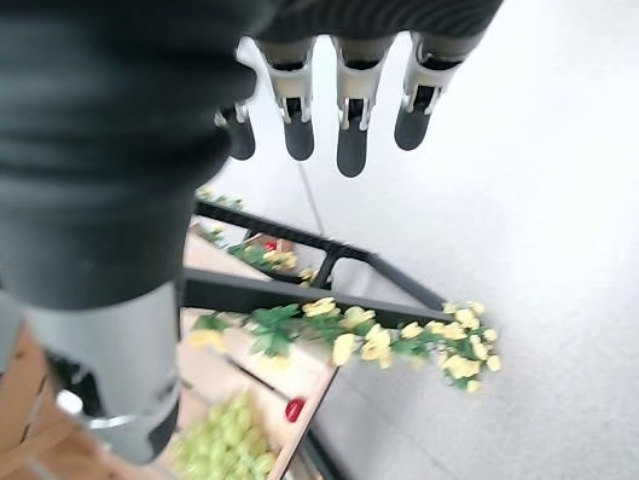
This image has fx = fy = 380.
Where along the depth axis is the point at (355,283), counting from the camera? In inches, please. 42.0 in
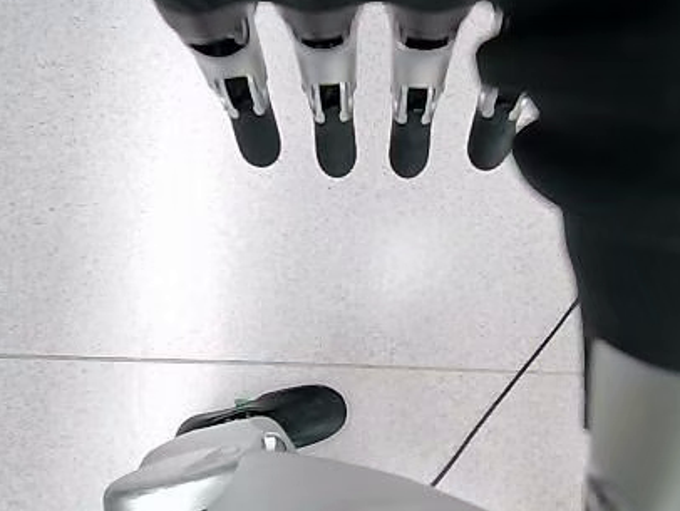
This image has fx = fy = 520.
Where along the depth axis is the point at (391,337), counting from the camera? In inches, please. 24.9 in
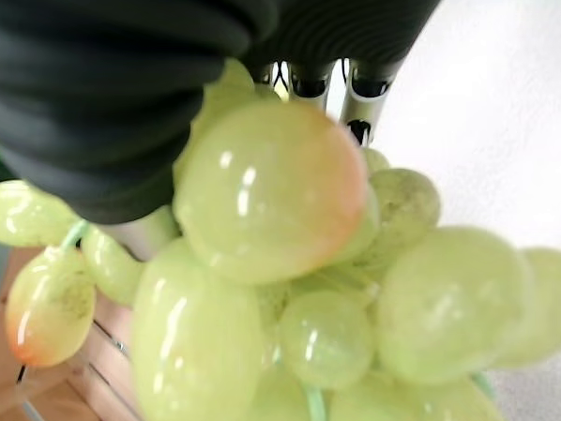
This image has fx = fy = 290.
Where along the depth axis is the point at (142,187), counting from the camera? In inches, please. 2.4 in
